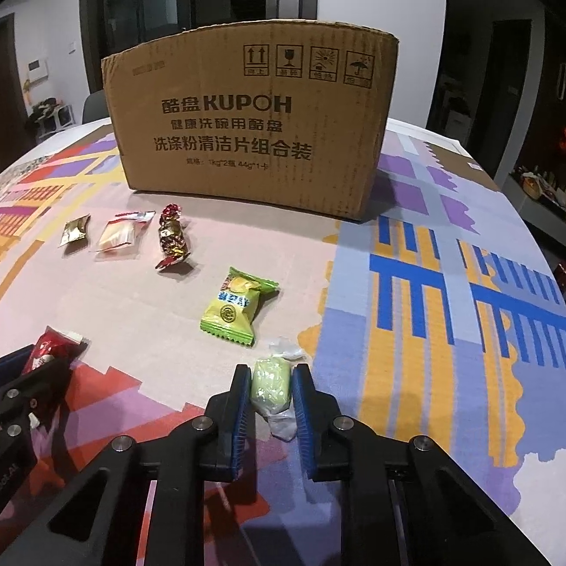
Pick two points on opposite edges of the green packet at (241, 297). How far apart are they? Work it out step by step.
True size ≈ 3.9 cm
Edge pixels: (224, 337), (251, 275)
Size in the image = √((251 - 224)² + (337 - 275)²) = 68 px
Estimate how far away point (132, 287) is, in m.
0.164
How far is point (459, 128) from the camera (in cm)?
210.3
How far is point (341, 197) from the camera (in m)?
0.187
